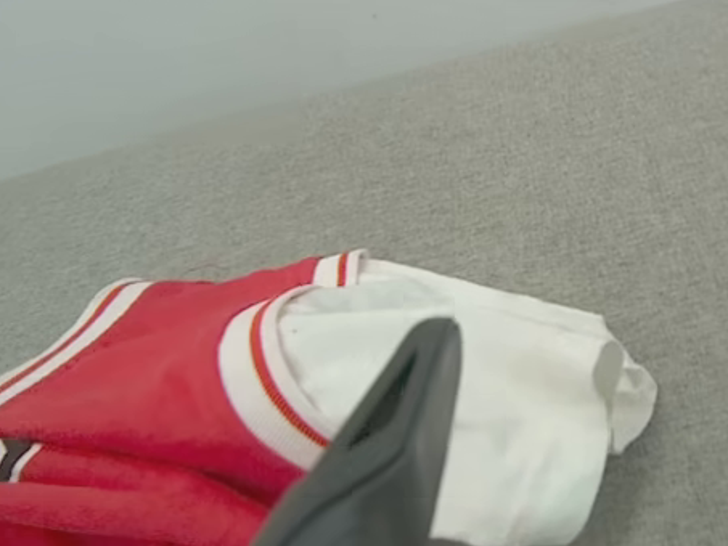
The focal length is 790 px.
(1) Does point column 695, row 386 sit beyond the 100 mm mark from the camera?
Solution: yes
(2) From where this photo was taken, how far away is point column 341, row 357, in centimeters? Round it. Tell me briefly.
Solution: Looking through the camera, point column 341, row 357 is about 20 cm away.
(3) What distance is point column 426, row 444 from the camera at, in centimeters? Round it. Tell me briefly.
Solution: The camera is separated from point column 426, row 444 by 9 cm.
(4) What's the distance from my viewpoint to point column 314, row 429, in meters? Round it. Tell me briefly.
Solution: Measured from the camera, point column 314, row 429 is 0.20 m away.
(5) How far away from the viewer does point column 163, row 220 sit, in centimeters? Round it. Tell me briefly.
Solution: The z-distance from the camera to point column 163, row 220 is 39 cm.
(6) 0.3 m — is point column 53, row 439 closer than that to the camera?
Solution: yes
